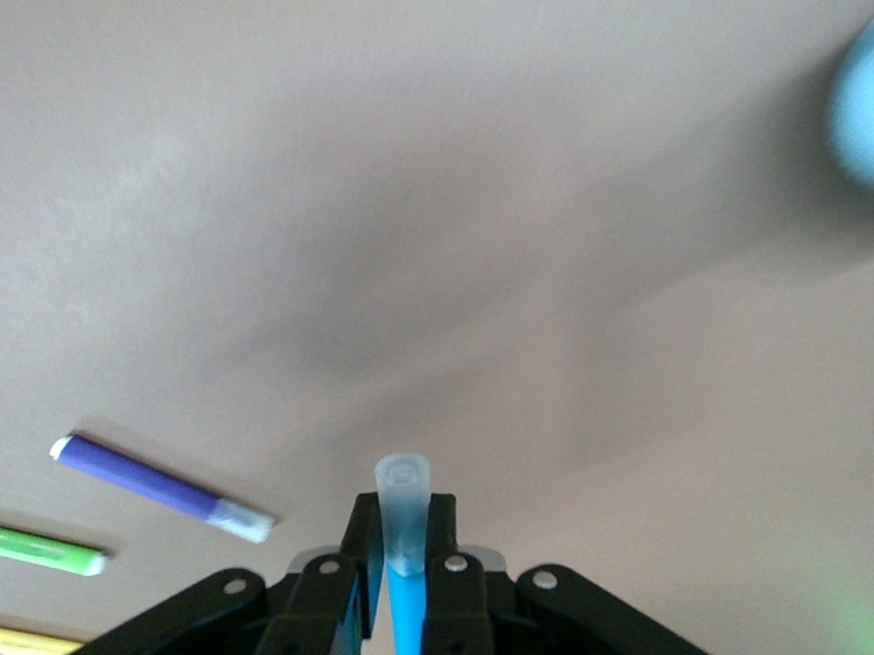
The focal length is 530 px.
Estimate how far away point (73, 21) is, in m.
0.203
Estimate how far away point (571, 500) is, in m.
0.317
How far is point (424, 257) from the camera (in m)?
0.245
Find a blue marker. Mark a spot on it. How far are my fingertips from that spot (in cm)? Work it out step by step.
Where the fingertips would meet: pixel (405, 521), depth ≈ 16.4 cm
Blue marker: pixel (74, 450), depth ≈ 31.2 cm
Ahead = object depth - fingertip depth = 31.2 - 16.4 = 14.8 cm
Right of the fingertips ≈ -20.7 cm
Down from the fingertips ≈ 1.3 cm
Distance = √(ahead² + right² + down²) = √(14.8² + (-20.7)² + 1.3²) = 25.5 cm
